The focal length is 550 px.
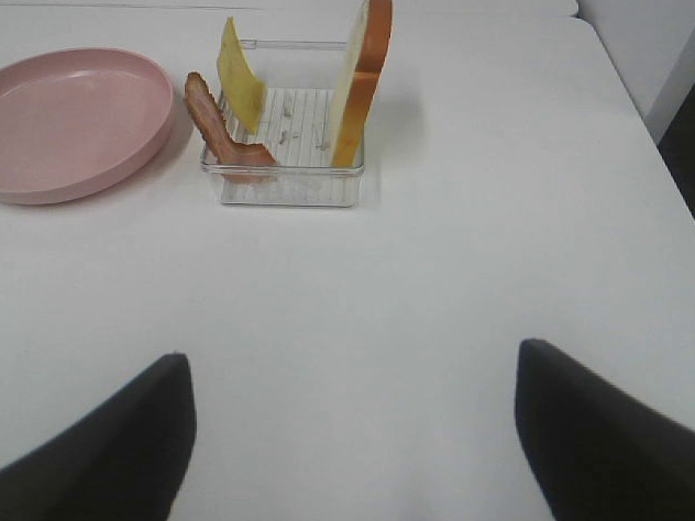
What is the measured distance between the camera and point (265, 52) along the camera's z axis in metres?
0.553

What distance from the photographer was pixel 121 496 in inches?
3.36

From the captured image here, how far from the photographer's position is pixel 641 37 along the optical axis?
55.4 centimetres

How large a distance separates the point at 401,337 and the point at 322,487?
114mm

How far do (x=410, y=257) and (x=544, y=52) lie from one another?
0.342 meters

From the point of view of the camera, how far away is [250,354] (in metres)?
0.386

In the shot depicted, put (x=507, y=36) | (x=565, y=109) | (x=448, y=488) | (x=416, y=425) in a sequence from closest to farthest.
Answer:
(x=448, y=488)
(x=416, y=425)
(x=565, y=109)
(x=507, y=36)

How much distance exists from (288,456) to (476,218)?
0.246 meters

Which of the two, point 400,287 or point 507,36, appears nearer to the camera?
point 400,287

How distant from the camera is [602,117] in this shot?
0.550 m

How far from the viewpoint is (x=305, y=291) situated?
16.52 inches

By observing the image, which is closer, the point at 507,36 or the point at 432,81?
the point at 432,81

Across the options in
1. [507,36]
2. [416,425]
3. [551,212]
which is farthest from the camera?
[507,36]

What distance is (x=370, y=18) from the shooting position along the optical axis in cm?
40.5

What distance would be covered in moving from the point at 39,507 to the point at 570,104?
0.593 m

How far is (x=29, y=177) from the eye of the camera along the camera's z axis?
0.488 metres

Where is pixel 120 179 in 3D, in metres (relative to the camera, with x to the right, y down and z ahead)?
(-0.197, -0.070, 0.478)

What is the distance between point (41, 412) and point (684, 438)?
38.0 cm

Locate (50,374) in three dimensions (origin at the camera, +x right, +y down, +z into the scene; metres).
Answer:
(-0.201, 0.077, 0.377)

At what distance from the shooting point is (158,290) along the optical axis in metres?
0.420

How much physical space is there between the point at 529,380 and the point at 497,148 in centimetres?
44.1

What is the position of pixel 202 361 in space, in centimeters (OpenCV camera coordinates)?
(-10.0, 6.9, 38.3)

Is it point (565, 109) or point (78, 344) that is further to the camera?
point (565, 109)
